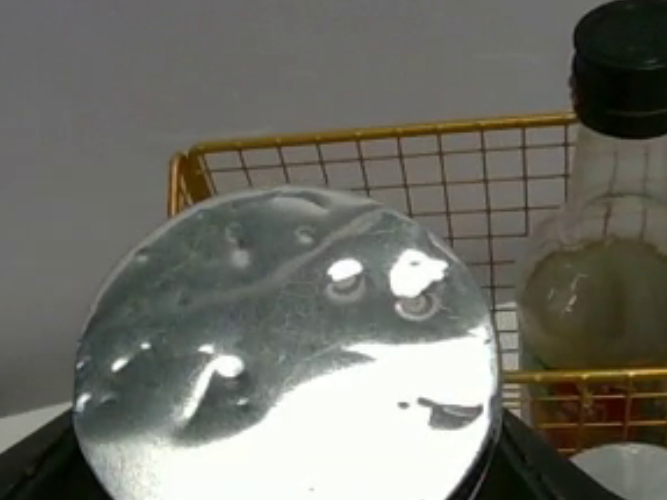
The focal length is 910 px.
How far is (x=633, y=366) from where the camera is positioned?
26.7 centimetres

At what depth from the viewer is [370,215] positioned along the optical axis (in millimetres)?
131

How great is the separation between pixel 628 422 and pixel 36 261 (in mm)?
367

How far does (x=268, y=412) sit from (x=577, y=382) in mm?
168

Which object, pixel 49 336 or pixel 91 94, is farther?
pixel 49 336

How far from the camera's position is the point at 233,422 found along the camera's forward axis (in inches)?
4.55

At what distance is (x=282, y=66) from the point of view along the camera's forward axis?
46.2 cm

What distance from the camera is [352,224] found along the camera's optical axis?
0.428 ft

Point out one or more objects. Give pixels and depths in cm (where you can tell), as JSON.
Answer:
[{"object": "basket", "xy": [519, 124]}, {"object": "larger black-capped bottle", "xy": [630, 222], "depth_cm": 25.1}]

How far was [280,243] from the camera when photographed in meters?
0.129

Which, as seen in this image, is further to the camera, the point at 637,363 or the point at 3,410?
the point at 3,410

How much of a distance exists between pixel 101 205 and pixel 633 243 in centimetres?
32.7

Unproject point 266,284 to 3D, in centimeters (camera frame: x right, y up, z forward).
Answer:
(-0.9, -0.5, 12.6)

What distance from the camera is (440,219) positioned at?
1.783ft

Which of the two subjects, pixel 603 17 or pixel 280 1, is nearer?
pixel 603 17

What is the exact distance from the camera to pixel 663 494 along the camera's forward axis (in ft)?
0.792

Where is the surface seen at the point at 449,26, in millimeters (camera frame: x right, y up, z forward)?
(57, 109, 460)
